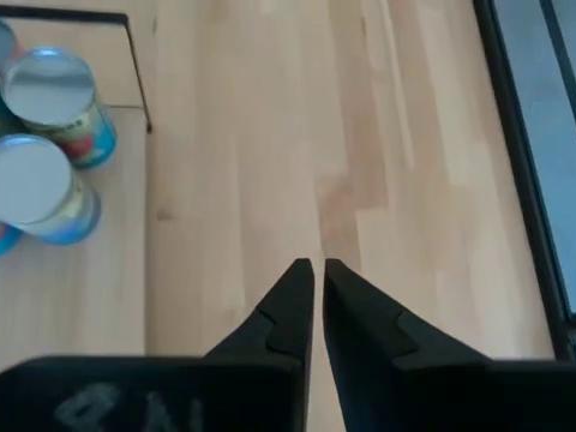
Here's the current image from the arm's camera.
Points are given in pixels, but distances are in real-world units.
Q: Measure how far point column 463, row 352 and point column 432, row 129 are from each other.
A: It comes to 528 millimeters.
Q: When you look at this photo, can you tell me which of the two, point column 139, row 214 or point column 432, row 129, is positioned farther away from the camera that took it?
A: The more distant is point column 432, row 129.
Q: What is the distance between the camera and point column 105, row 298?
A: Depth: 354 millimeters.
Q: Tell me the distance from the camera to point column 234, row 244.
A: Estimated at 439 millimeters.
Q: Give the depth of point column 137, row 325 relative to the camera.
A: That's 354 millimeters.
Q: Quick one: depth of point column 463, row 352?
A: Point column 463, row 352 sits about 61 millimeters away.
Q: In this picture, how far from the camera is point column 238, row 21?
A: Maybe 514 millimeters.
